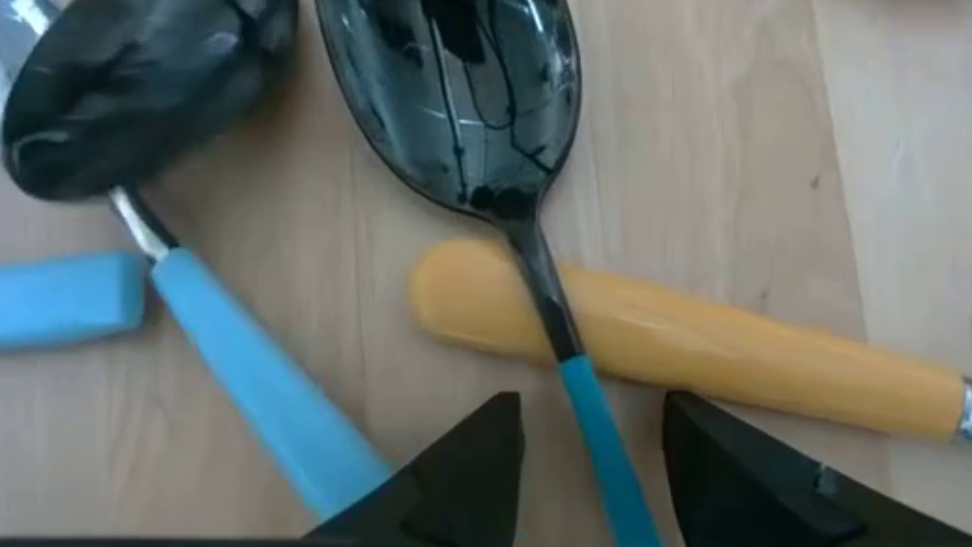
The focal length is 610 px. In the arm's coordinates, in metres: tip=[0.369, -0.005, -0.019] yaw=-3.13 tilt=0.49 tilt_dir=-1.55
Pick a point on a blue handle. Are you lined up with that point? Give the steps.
Blue handle: at (60, 300)
Going straight down, the gripper lands at: (589, 412)
Gap right in the picture ≈ -0.082 m
Gap up in the picture ≈ 0.018 m
Picture right, in the arm's axes = (cos(yaw), sin(yaw)) = (cos(-3.13), sin(-3.13)) = (-1.000, -0.012)
Picture up, in the arm's axes = (-sin(yaw), cos(yaw)) = (0.012, -1.000)
Move = gap right · picture right + gap up · picture up = -0.082 · (-1.000, -0.012) + 0.018 · (0.012, -1.000) = (0.082, -0.017) m
Target = tip + move = (0.369, -0.005) + (0.082, -0.017) = (0.451, -0.022) m
Distance to move = √(0.082² + (-0.017)²) = 0.084 m
Lined up (within 0.02 m)? 0.084 ≥ 0.02, so no
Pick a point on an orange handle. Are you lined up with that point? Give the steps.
Orange handle: at (667, 338)
Going straight down, the gripper lands at: (589, 412)
Gap right in the picture ≈ 0.010 m
Gap up in the picture ≈ 0.012 m
Picture right, in the arm's axes = (cos(yaw), sin(yaw)) = (cos(-3.13), sin(-3.13)) = (-1.000, -0.012)
Picture up, in the arm's axes = (-sin(yaw), cos(yaw)) = (0.012, -1.000)
Move = gap right · picture right + gap up · picture up = 0.010 · (-1.000, -0.012) + 0.012 · (0.012, -1.000) = (-0.010, -0.012) m
Target = tip + move = (0.369, -0.005) + (-0.010, -0.012) = (0.359, -0.017) m
Distance to move = √((-0.010)² + (-0.012)²) = 0.016 m
Lined up (within 0.02 m)? 0.016 < 0.02, so yes
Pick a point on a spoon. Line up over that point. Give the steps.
Spoon: at (450, 42)
Going straight down, the gripper lands at: (589, 412)
Gap right in the picture ≈ -0.023 m
Gap up in the picture ≈ 0.058 m
Picture right, in the arm's axes = (cos(yaw), sin(yaw)) = (cos(-3.13), sin(-3.13)) = (-1.000, -0.012)
Picture up, in the arm's axes = (-sin(yaw), cos(yaw)) = (0.012, -1.000)
Move = gap right · picture right + gap up · picture up = -0.023 · (-1.000, -0.012) + 0.058 · (0.012, -1.000) = (0.024, -0.058) m
Target = tip + move = (0.369, -0.005) + (0.024, -0.058) = (0.393, -0.063) m
Distance to move = √(0.024² + (-0.058)²) = 0.063 m
Lined up to begin with (within 0.02 m)? 0.063 ≥ 0.02, so no
